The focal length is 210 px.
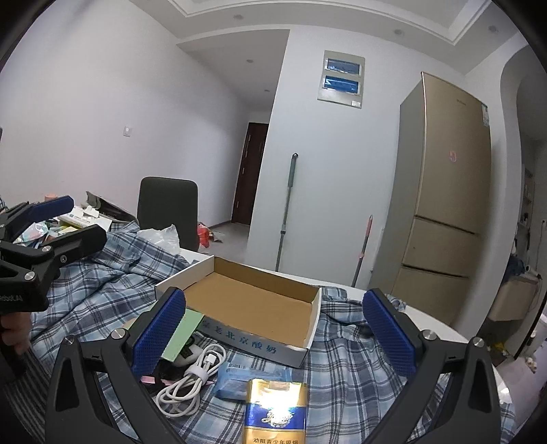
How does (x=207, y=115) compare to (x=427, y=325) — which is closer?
(x=427, y=325)

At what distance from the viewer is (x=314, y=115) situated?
1.327 metres

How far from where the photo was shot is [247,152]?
4142 mm

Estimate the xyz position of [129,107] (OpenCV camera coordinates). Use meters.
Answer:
(-1.280, -1.084, 1.326)

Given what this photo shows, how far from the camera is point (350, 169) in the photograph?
1.328 metres

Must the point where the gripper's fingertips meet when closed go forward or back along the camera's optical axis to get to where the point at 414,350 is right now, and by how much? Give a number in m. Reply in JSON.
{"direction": "back", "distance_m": 0.073}

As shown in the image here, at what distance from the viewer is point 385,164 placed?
49.75 inches

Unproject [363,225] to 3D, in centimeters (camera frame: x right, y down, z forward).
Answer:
(63.5, -1.6, 136.0)

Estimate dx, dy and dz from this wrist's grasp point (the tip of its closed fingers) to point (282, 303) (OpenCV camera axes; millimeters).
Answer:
(19, 107, 257)

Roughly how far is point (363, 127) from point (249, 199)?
3211mm

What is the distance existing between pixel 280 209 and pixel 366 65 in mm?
1368

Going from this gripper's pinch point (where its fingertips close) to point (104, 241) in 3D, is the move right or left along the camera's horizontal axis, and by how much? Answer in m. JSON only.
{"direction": "left", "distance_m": 0.117}

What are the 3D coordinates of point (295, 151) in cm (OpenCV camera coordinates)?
(16.1, -53.9, 139.7)

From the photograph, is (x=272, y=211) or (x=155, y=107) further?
(x=155, y=107)

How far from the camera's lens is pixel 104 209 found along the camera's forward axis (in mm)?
509

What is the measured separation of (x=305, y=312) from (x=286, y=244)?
1133mm

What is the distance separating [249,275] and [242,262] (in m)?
2.135

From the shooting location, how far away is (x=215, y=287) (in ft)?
1.292

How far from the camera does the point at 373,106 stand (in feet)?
3.967

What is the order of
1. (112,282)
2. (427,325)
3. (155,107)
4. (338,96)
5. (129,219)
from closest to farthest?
(112,282) → (427,325) → (129,219) → (338,96) → (155,107)

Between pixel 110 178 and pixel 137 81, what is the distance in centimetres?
93.4

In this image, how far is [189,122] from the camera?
2283 millimetres

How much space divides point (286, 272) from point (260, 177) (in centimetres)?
71.6

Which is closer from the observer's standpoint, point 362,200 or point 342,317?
point 342,317

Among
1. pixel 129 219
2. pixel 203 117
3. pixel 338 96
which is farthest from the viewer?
pixel 203 117

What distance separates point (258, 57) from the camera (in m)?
1.846

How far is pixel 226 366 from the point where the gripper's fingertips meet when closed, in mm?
137
